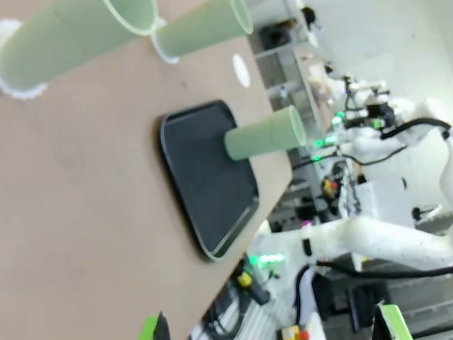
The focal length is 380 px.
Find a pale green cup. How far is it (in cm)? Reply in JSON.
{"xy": [280, 132], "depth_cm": 75.9}
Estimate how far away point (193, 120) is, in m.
0.703
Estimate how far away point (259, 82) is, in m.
1.202
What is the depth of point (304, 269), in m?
1.210
